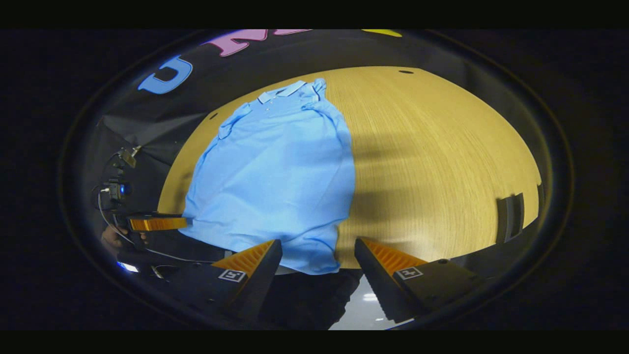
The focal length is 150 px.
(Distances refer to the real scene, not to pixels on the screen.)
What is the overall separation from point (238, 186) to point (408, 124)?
336 millimetres

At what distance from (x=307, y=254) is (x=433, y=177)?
21.0cm

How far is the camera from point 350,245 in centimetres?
16.1

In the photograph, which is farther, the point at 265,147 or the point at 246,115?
the point at 246,115

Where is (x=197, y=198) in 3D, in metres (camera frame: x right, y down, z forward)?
(-0.281, 0.026, 0.266)

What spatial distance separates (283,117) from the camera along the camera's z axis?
301 mm

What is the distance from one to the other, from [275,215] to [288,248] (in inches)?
2.09

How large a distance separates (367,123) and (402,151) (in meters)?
0.09

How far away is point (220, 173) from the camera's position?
0.27 metres

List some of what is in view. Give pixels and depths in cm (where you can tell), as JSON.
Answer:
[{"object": "shirt", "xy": [280, 182], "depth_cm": 22.0}, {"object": "dark box", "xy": [511, 217]}]

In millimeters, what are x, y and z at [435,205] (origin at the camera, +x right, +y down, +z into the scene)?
(162, 25, 145)

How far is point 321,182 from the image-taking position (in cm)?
20.3

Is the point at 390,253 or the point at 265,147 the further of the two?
the point at 265,147

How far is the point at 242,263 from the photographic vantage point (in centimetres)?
8.9

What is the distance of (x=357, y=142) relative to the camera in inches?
8.50

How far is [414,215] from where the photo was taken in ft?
0.49

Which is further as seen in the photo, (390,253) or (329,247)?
(329,247)

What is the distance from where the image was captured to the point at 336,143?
226mm
